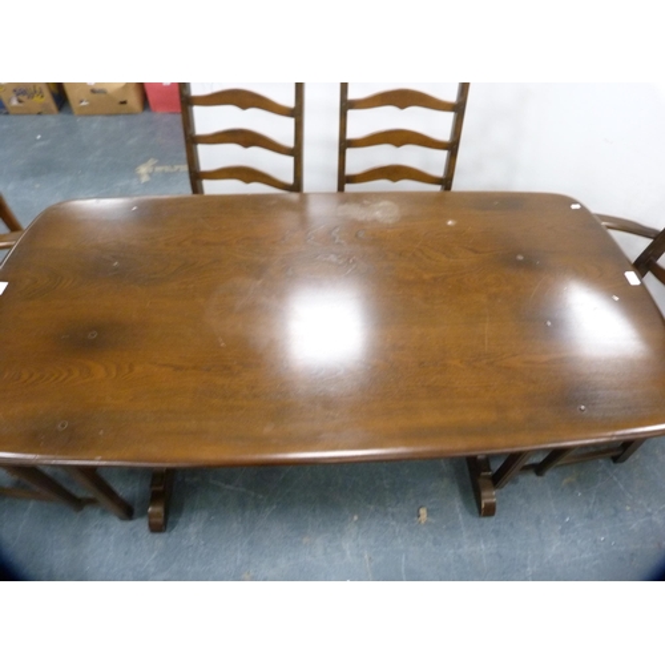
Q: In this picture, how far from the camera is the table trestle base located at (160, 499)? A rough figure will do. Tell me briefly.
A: Somewhere near 1.8m.
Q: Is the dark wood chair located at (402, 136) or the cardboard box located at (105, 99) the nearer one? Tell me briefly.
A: The dark wood chair is nearer.
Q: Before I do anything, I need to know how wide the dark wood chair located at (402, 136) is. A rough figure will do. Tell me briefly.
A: I'd say 0.4m.
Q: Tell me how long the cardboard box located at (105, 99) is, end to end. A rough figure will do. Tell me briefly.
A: I'd guess 0.5m.
